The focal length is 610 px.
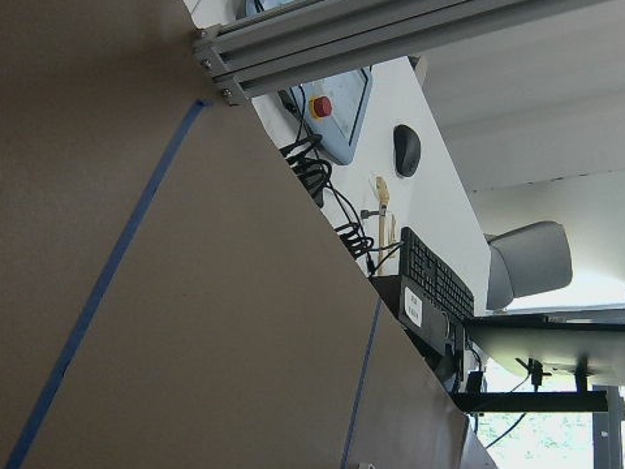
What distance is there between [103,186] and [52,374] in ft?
0.45

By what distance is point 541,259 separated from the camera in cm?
230.7

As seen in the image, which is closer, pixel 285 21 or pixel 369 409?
pixel 285 21

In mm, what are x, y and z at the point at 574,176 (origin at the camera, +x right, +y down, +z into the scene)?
(965, -213, 2219)

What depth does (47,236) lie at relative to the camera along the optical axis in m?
0.40

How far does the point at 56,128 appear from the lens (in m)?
0.41

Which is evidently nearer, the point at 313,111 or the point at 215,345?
the point at 215,345

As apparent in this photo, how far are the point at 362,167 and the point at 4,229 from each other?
75.8 cm

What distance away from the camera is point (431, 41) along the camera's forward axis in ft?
1.54

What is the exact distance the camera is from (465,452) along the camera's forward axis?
3.516 feet

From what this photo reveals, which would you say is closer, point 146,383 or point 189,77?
point 146,383

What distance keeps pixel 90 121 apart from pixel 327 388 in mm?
393

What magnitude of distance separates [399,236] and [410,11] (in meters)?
0.75

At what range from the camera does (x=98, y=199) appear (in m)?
0.44

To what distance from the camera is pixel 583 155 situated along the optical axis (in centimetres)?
224.8

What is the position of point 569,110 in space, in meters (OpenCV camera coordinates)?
(1.009, -0.488, 2.380)

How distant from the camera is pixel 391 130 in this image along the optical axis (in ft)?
3.95

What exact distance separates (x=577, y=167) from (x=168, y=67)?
204.4 cm

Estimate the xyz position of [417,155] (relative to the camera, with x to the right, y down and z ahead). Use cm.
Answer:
(21.4, -16.0, 124.0)

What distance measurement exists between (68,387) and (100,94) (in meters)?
0.21

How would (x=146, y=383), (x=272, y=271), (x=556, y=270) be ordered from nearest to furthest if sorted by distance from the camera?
1. (x=146, y=383)
2. (x=272, y=271)
3. (x=556, y=270)

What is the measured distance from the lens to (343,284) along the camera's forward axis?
2.433 ft

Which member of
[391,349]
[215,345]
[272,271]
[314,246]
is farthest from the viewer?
[391,349]
